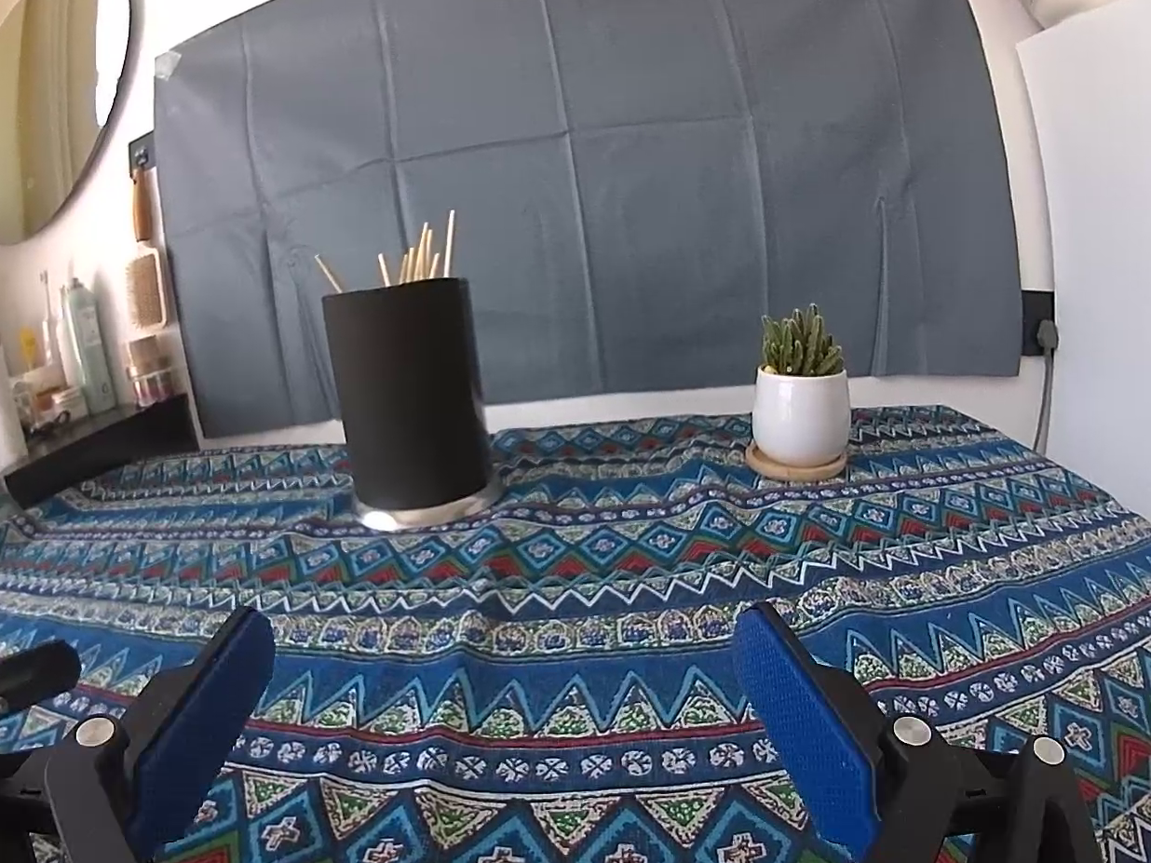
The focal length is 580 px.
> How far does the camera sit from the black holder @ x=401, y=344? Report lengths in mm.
364 mm.
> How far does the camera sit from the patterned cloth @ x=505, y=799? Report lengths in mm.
165 mm.
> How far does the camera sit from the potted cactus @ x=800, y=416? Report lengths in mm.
364 mm.
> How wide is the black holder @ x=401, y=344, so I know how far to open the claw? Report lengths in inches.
3.9 in.
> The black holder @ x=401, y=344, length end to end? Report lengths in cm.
15.2 cm.
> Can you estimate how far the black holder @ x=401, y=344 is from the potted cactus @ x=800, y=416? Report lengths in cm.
27.9 cm.
